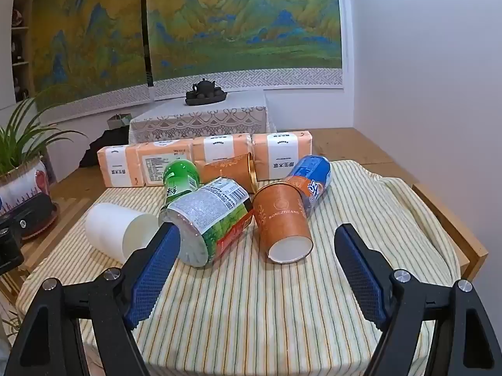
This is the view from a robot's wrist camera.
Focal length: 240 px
Which direction should the white cup seen at [115, 229] be nudged, right or left, to bring it sideways toward the orange paper cup seen at [277, 204] in the picture?
right
Which is horizontally closer to the image's right edge, the green bottle seen at [180, 178] or the orange paper cup seen at [277, 204]?
the orange paper cup
